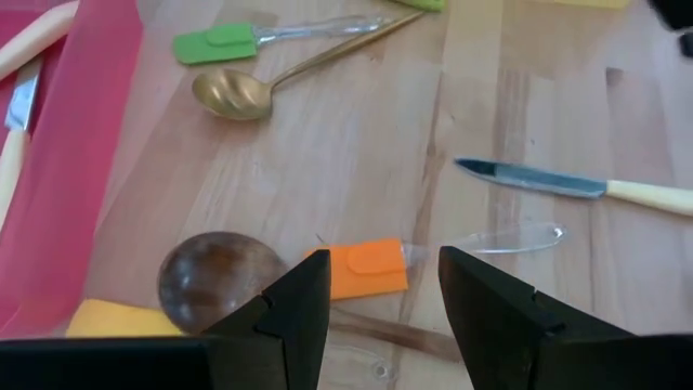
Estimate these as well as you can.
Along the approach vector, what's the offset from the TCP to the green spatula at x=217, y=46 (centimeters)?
19.7 centimeters

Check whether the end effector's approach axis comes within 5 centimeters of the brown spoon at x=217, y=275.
nope

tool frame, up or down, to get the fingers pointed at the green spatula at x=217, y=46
up

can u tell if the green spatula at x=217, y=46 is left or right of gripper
left

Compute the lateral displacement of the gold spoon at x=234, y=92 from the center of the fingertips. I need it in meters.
left 0.088 meters

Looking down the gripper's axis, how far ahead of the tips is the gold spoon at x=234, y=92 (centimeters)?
14.9 centimeters

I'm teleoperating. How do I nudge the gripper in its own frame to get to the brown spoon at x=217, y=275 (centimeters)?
left 8.1 centimeters, then down 4.7 centimeters, then forward 6.4 centimeters

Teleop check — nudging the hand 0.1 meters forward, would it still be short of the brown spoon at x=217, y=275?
nope

